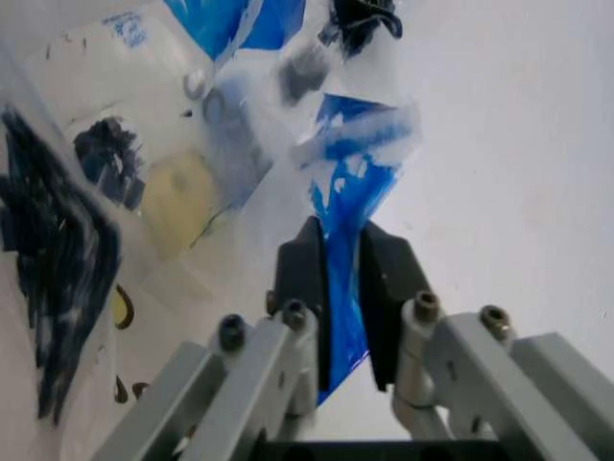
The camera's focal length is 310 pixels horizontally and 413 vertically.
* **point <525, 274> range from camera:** 25.0 centimeters
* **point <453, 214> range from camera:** 26.0 centimeters
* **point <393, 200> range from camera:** 27.1 centimeters
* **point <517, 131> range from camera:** 25.0 centimeters
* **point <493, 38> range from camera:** 25.4 centimeters
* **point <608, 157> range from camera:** 23.8 centimeters
